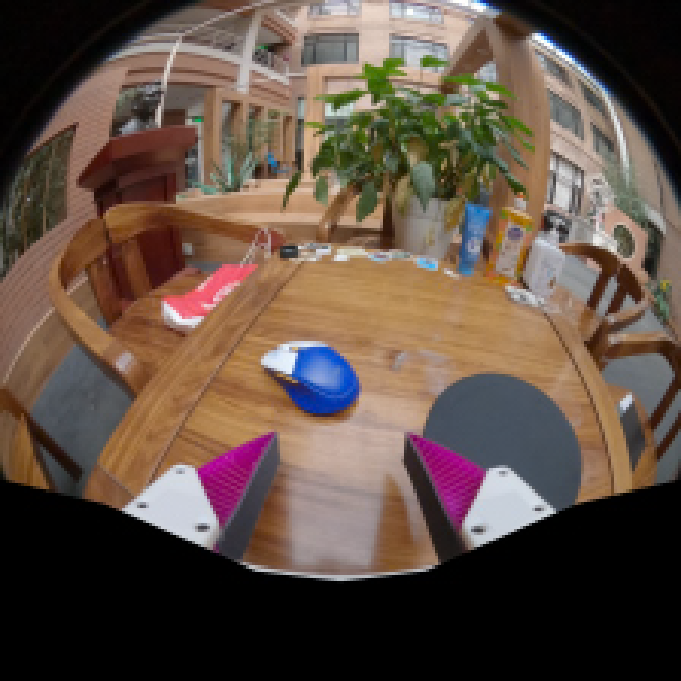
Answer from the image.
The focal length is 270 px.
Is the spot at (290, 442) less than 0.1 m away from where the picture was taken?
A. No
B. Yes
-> A
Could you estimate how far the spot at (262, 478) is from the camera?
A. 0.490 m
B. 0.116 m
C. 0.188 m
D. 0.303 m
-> B
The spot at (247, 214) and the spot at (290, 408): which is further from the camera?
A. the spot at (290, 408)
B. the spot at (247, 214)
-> B
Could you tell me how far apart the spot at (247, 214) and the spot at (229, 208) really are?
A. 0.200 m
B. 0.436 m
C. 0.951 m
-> B
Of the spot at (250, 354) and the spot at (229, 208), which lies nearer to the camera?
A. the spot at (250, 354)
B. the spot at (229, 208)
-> A
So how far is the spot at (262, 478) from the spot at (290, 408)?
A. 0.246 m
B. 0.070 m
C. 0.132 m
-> C
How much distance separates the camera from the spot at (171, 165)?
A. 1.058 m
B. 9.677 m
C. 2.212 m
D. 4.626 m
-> A
